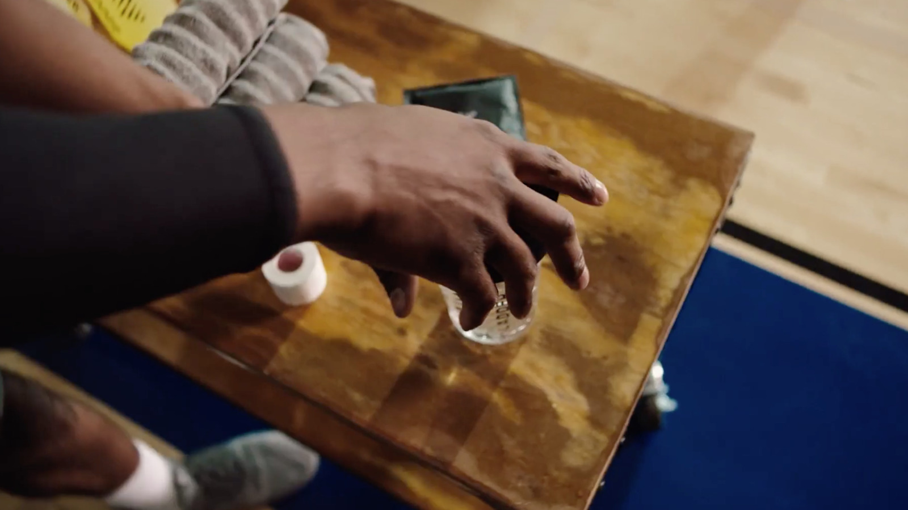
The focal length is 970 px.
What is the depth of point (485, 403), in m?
0.805
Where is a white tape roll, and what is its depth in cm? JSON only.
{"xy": [299, 277], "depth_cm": 83.4}
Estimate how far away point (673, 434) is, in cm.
109.2
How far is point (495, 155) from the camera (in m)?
0.648
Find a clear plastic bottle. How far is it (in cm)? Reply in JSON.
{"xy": [493, 321], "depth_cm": 81.2}
